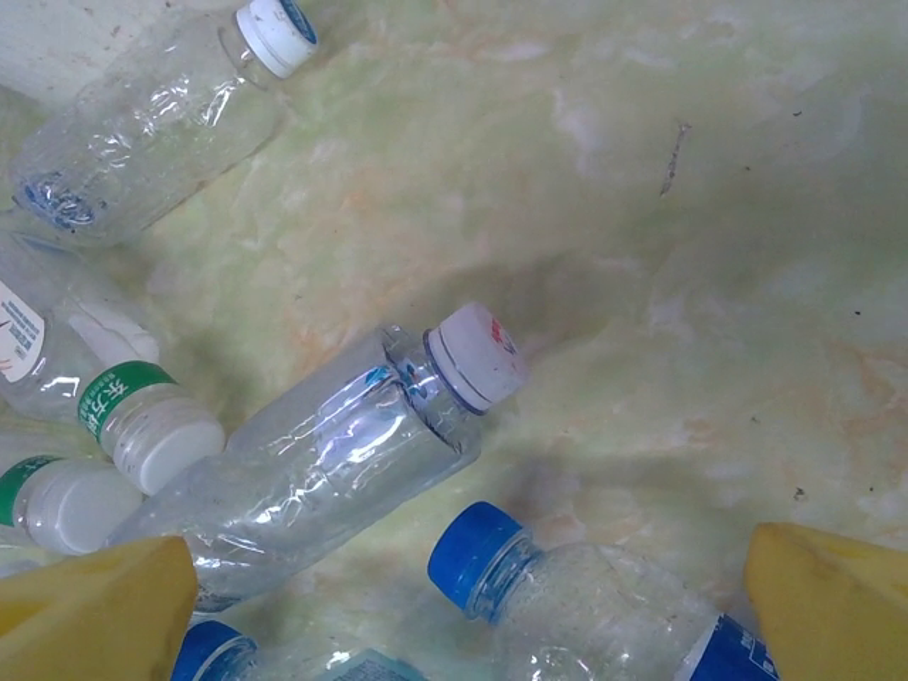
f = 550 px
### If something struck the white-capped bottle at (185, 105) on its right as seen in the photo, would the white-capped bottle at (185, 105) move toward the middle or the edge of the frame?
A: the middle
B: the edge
B

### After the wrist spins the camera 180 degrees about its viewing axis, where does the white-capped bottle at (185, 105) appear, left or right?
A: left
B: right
B

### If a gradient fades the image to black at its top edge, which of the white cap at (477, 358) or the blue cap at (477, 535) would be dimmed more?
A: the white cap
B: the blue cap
A

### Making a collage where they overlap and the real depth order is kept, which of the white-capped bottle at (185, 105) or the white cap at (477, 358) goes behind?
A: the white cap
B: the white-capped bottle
B

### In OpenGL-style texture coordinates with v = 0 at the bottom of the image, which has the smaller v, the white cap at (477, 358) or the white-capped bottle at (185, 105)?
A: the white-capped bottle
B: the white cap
B

